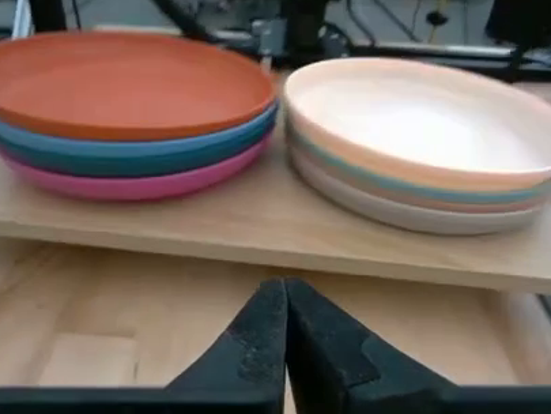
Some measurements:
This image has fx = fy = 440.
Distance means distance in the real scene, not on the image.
- Between the spot at x=279, y=248 and the spot at x=67, y=139, what's the distance?
- Best guess: 123 mm.
- For this image, is the camera closer to the spot at x=332, y=40 or not, when compared with the spot at x=279, y=248?
- nope
- What's the z-distance of the spot at x=354, y=162 from the camera?
- 244 mm.
